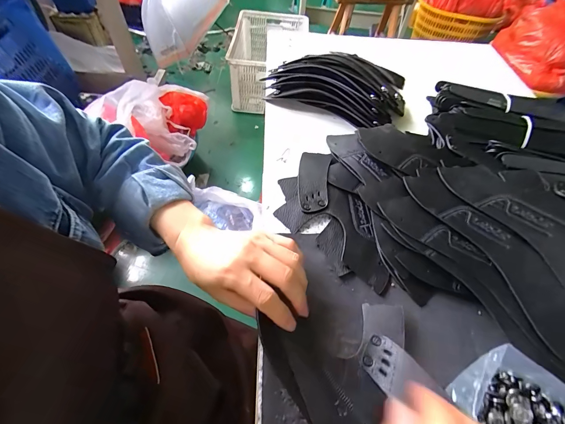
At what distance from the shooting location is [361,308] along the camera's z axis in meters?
0.266

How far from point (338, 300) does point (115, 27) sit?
156.0 cm

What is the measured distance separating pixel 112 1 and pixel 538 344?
1654 millimetres

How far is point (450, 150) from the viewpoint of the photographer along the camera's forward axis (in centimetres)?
34.1

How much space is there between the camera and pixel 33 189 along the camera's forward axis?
7.67 inches

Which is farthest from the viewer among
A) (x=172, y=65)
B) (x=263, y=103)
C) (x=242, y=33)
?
(x=242, y=33)

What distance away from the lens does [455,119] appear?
16.63 inches

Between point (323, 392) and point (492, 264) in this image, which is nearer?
point (323, 392)

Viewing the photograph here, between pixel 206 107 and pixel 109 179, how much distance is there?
3.684 feet

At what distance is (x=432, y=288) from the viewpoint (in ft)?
0.903

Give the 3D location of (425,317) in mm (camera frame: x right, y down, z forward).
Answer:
(138, 101, 270)

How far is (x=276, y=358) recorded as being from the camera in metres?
0.228

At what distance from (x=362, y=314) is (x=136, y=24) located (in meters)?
2.622

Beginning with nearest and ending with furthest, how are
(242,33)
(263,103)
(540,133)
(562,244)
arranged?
(562,244)
(540,133)
(263,103)
(242,33)

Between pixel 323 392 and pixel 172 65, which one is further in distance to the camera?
pixel 172 65

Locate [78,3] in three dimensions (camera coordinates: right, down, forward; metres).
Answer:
(-1.176, -1.199, 1.614)

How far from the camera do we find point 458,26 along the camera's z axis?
1970 mm

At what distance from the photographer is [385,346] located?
23.7cm

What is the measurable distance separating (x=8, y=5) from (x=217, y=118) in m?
0.960

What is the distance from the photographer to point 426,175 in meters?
0.323

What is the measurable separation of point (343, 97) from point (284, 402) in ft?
1.328

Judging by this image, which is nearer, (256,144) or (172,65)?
(256,144)

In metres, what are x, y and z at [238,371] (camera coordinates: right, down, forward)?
(-0.054, 0.192, 0.338)
